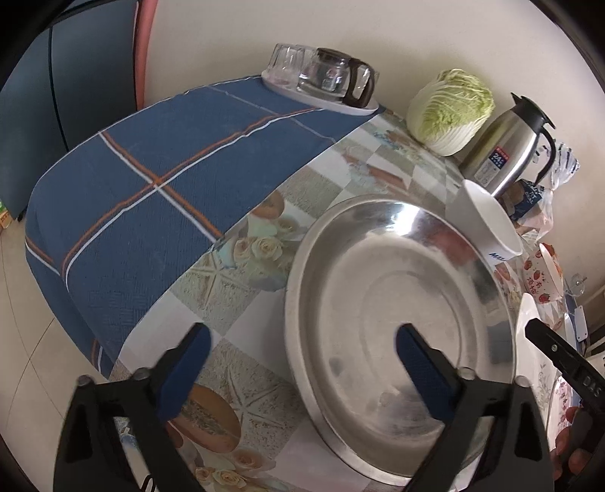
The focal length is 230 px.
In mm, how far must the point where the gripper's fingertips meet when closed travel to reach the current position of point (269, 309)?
27

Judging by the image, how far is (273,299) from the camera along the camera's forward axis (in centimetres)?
15.3

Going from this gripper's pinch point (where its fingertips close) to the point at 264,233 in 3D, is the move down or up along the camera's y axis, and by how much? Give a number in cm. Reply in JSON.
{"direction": "up", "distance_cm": 5.5}

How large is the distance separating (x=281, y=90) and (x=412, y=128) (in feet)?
0.901

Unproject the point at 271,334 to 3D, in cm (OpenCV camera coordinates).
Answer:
(-1.9, 4.7, 13.9)

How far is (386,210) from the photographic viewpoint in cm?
19.5

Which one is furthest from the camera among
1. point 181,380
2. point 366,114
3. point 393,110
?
point 393,110

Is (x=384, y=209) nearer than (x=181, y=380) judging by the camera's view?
No

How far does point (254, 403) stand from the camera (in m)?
0.113

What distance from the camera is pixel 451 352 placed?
0.164m

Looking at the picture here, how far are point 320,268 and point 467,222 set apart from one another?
18.3cm

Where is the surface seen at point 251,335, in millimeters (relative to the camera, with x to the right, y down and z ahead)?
(-31, 46, 136)

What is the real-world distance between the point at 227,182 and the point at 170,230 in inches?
2.82

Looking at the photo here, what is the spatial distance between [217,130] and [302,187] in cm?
14.1

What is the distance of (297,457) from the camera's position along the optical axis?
0.329 ft

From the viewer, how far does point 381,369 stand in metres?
0.143

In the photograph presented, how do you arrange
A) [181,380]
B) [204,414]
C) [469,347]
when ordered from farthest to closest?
[469,347], [204,414], [181,380]

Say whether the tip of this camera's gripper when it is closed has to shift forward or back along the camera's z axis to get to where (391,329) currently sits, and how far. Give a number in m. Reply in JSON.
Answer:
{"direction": "forward", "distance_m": 0.032}

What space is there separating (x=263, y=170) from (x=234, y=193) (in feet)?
0.151

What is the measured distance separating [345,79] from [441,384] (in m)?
0.476

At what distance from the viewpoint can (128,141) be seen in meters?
0.200

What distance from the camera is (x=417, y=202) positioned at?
10.55 inches

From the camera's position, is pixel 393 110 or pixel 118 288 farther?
pixel 393 110

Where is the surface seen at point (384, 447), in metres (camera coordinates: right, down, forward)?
(0.054, 0.122, 0.107)

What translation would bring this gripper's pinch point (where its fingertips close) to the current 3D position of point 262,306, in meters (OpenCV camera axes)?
(-0.025, -0.005, 0.018)

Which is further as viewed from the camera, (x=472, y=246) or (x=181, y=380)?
(x=472, y=246)

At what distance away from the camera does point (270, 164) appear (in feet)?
0.744
